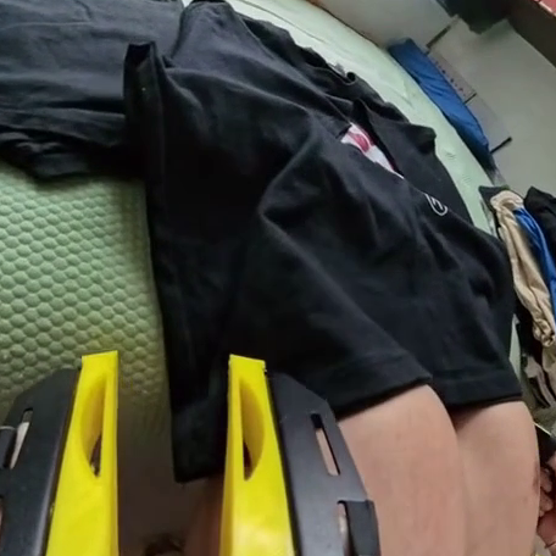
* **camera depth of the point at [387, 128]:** 597 millimeters
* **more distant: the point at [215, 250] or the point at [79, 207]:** the point at [215, 250]
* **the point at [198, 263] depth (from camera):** 223 millimeters
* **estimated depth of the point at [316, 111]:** 431 millimeters
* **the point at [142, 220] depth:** 224 millimeters
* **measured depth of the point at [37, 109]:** 188 millimeters
